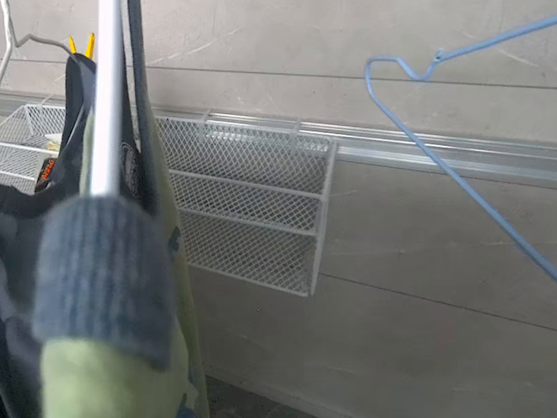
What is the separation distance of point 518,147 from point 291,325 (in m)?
0.349

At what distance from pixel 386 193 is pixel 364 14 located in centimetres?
19.1

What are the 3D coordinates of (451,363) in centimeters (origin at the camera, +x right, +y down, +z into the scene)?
(19.7, 17.9, 70.7)

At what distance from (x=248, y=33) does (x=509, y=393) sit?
52.1 cm

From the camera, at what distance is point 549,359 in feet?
2.210

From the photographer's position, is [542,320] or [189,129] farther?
[542,320]

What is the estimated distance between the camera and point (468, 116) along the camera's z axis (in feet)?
1.793

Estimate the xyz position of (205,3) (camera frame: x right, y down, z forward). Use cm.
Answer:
(-8.1, -21.8, 51.8)

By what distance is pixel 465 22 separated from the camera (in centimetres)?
50.0

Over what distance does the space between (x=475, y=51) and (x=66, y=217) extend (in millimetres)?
515

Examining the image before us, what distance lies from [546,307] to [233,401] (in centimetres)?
40.7

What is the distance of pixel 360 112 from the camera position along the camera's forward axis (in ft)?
1.838

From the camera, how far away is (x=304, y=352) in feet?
2.485

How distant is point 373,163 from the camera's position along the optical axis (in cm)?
57.7

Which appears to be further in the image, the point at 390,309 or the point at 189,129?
the point at 390,309

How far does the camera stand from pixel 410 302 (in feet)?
2.208

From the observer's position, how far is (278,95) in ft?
1.846

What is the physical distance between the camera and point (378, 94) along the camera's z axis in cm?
54.6

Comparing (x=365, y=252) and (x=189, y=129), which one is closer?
(x=189, y=129)

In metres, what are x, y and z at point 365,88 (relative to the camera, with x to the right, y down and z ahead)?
(0.082, -0.120, 0.545)

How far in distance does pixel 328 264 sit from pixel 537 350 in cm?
22.9
